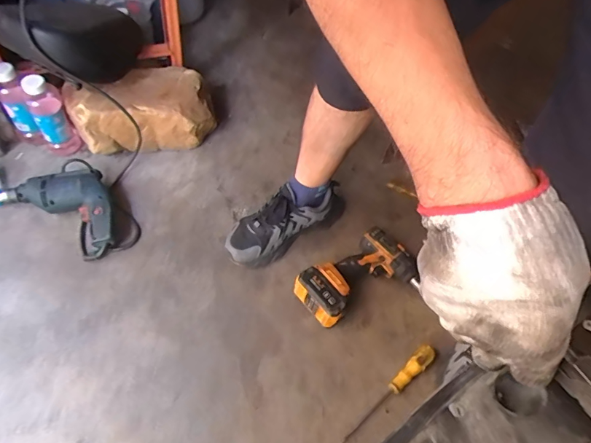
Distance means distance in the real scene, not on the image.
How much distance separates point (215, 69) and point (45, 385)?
3.306 feet

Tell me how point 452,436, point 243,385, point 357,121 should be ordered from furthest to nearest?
point 243,385 → point 357,121 → point 452,436

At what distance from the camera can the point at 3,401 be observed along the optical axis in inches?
27.56

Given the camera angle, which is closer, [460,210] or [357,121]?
[460,210]

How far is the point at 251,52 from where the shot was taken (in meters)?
1.43

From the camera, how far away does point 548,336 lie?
219 mm

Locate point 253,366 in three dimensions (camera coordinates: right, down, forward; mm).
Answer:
(-78, 272, 768)

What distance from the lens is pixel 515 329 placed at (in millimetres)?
226

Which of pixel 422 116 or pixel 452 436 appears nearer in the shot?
pixel 422 116

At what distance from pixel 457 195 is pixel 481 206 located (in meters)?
0.01

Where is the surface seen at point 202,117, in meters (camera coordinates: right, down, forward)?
(-0.229, -0.257, 1.013)

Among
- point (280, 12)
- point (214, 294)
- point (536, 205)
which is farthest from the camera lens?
point (280, 12)

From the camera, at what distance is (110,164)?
1026mm

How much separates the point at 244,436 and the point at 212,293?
26.9 centimetres

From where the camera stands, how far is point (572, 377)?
0.24 meters

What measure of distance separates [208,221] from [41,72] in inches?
20.81

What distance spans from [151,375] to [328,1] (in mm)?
695

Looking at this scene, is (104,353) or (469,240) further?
(104,353)

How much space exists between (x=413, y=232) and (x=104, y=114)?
2.583 ft

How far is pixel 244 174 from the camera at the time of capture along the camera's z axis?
3.399 ft

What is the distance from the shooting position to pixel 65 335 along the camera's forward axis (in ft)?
2.51

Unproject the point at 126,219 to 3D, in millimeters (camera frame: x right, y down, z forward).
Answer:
(-372, -4, 899)

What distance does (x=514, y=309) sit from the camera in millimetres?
224
